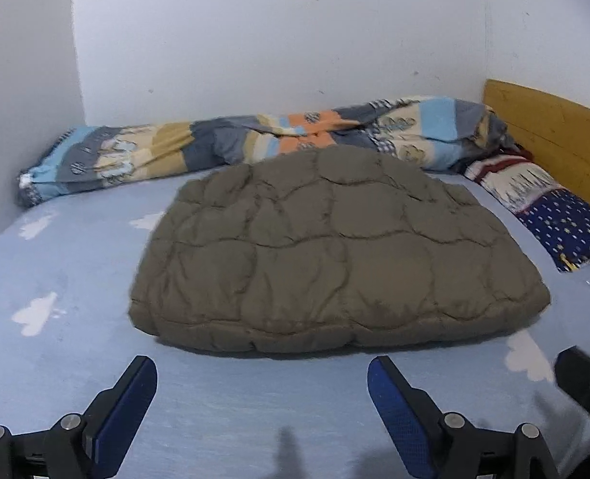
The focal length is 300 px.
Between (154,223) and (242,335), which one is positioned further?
(154,223)

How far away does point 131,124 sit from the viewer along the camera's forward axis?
3.711 ft

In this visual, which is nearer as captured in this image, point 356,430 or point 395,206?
point 356,430

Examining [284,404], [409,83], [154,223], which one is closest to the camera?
[284,404]

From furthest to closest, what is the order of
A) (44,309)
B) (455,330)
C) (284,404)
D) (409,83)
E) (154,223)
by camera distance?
1. (409,83)
2. (154,223)
3. (44,309)
4. (455,330)
5. (284,404)

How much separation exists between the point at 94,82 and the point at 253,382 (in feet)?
4.710

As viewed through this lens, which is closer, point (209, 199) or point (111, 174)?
point (209, 199)

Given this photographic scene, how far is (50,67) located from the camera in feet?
2.429

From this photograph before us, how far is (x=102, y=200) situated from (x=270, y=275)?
64.0 centimetres

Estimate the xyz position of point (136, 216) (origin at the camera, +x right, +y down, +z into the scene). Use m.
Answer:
(-0.340, -0.057, 0.577)

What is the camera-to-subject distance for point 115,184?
0.754 m

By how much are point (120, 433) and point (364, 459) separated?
21.5cm

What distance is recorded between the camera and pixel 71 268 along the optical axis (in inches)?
16.32

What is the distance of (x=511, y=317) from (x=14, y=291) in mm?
776

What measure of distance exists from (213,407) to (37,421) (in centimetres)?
20.6

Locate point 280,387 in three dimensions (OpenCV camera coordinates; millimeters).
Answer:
(-12, 140, 258)

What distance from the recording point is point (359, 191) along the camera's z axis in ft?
1.183

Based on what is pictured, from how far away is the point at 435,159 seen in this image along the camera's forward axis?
2.673 ft

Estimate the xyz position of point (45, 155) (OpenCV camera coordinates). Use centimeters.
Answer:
(-85.2, -33.6, 74.3)

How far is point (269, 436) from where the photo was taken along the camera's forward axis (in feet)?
0.700

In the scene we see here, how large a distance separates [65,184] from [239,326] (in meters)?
0.824

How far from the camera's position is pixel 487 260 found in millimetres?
322

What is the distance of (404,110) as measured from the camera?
86.8 cm
